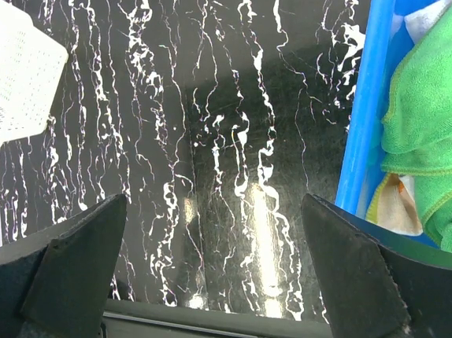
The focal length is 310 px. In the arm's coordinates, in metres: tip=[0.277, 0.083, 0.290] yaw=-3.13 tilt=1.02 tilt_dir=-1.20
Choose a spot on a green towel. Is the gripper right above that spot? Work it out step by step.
Green towel: at (424, 119)
Where the gripper would land: (324, 185)
Gap right in the image ≈ 0.102 m
Gap up in the image ≈ 0.059 m
Image right, in the arm's axes = (cos(yaw), sin(yaw)) = (cos(-3.13), sin(-3.13)) = (-1.000, -0.012)
Image up, in the arm's axes = (-sin(yaw), cos(yaw)) = (0.012, -1.000)
Move = gap right · image right + gap up · image up = 0.102 · (-1.000, -0.012) + 0.059 · (0.012, -1.000) = (-0.101, -0.060) m
New position = tip + move = (0.277, 0.083) + (-0.101, -0.060) = (0.176, 0.023) m
Length of the move = √((-0.101)² + (-0.060)²) = 0.117 m
Lined up (within 0.02 m)? 0.117 ≥ 0.02, so no
